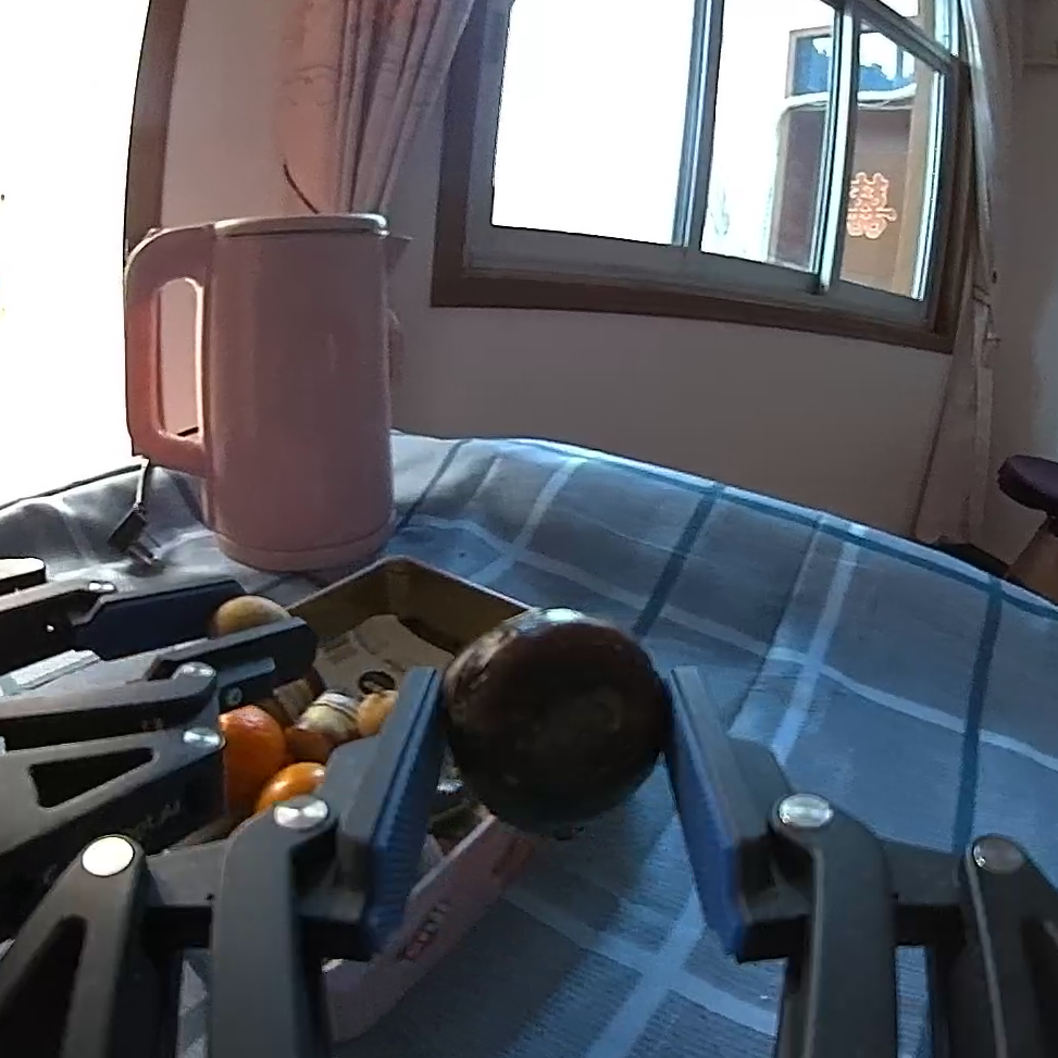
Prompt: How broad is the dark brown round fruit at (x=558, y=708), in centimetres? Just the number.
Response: 4

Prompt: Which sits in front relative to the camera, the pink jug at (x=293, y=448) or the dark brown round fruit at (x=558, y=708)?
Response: dark brown round fruit

